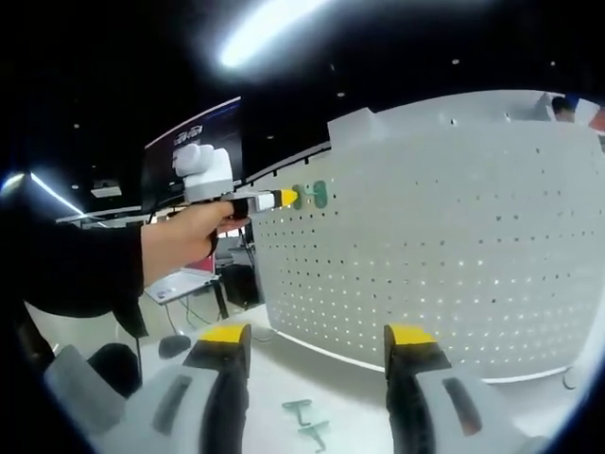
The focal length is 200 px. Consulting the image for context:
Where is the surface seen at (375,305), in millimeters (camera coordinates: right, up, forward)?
(92, -110, 279)

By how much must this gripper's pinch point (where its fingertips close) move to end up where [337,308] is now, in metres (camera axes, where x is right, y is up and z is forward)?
(0.027, -0.078, 0.200)

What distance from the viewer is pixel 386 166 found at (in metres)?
0.244

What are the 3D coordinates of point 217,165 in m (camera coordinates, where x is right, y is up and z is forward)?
(-0.121, 0.083, 0.220)

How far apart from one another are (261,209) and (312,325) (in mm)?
256

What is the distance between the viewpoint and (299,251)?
0.369m

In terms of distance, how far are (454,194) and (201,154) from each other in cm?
30.3

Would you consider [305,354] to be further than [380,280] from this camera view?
Yes

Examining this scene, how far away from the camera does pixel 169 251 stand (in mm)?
182

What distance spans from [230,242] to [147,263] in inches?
144.39

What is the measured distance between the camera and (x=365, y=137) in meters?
2.580

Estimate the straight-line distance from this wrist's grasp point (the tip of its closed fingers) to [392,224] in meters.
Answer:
0.166

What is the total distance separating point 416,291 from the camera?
0.776 feet

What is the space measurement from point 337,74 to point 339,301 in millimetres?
2518

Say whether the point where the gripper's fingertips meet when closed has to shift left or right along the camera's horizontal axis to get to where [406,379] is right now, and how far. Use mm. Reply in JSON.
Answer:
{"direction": "right", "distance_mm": 23}

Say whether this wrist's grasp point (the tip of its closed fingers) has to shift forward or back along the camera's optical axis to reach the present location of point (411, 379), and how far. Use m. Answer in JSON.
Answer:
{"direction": "back", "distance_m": 0.075}

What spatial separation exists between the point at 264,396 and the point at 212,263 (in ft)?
1.733

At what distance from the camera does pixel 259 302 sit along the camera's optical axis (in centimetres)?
253.9

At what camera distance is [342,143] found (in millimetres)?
2812

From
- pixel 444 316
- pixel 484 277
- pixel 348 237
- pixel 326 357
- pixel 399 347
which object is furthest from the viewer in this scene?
pixel 326 357

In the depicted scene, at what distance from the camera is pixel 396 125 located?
232.6 centimetres

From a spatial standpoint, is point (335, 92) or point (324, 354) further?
point (335, 92)

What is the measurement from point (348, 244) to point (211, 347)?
24.9 centimetres

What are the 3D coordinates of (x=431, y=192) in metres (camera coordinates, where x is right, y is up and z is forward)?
(0.142, 0.048, 0.211)

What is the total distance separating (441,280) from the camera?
0.697ft

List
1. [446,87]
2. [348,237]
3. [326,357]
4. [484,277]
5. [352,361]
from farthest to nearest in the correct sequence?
[446,87]
[326,357]
[352,361]
[348,237]
[484,277]

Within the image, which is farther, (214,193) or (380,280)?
(380,280)
